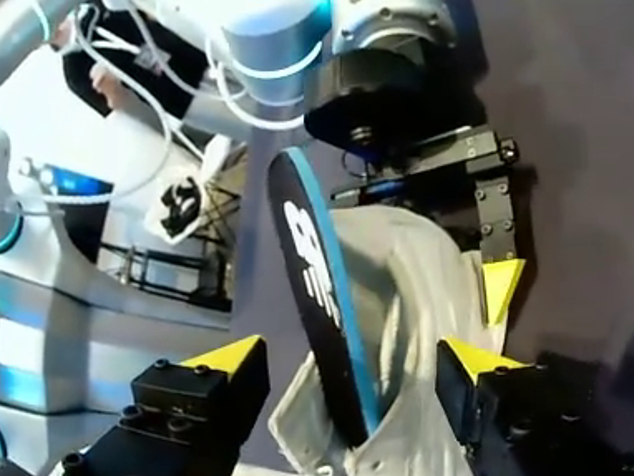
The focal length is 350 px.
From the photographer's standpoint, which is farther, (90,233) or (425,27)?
(90,233)

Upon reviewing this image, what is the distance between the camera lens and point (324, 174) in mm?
383

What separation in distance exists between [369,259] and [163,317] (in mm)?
723

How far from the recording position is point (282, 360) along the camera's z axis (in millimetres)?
369

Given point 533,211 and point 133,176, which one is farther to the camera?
point 133,176

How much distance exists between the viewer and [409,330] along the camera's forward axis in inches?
5.78

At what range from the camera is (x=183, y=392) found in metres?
0.08

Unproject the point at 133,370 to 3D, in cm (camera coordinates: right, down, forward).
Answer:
(-37.7, 27.3, 60.7)

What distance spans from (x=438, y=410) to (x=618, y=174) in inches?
6.49

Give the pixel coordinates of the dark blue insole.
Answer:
(317, 286)

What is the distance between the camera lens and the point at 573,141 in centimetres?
17.1

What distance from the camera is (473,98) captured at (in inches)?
9.56

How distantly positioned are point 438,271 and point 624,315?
0.366 feet

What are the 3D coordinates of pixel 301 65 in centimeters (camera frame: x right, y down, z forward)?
(-1.9, -17.4, 32.4)

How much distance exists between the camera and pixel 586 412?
0.13 meters

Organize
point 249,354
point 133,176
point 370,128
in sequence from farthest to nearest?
point 133,176 → point 370,128 → point 249,354

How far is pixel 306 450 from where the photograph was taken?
6.31 inches

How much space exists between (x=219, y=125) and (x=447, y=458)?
4.272ft
